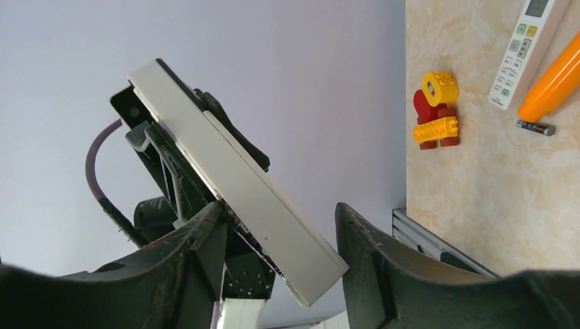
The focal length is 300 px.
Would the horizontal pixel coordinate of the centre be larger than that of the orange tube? no
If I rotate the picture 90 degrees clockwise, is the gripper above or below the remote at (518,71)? above
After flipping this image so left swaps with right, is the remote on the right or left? left
